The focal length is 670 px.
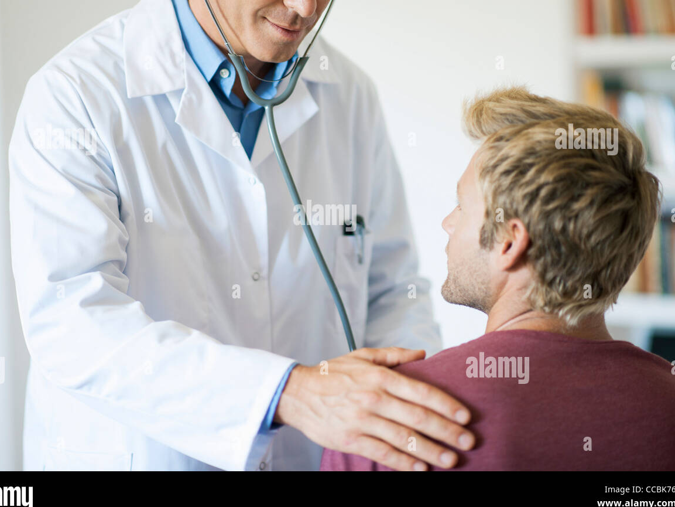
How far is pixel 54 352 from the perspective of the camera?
892 millimetres

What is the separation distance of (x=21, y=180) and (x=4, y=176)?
2.41 feet

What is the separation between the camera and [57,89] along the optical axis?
1.01 meters

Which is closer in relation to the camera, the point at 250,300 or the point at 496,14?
the point at 250,300

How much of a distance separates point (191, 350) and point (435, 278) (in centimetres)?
142

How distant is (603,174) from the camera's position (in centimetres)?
87

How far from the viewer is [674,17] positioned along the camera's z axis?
1964 millimetres

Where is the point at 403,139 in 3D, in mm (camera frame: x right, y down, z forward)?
(210, -364, 2132)

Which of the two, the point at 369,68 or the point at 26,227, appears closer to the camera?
the point at 26,227

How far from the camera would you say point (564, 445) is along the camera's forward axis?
2.50ft

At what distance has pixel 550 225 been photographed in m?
0.87

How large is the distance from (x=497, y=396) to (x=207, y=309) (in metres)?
0.50

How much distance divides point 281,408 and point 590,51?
1.59 m

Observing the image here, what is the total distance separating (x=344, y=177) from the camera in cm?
130

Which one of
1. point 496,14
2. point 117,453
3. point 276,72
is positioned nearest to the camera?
point 117,453

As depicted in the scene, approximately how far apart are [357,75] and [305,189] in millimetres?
302

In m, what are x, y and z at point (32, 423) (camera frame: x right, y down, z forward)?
(-0.52, 0.29, 1.14)

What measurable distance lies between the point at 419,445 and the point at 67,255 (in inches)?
20.8

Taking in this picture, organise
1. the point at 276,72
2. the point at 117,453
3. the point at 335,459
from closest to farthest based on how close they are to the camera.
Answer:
the point at 335,459, the point at 117,453, the point at 276,72

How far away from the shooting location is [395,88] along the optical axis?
212 cm

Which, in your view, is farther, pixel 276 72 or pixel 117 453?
pixel 276 72

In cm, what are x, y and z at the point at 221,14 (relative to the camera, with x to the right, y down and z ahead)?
(-19, -39, 109)

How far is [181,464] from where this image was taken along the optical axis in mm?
1041
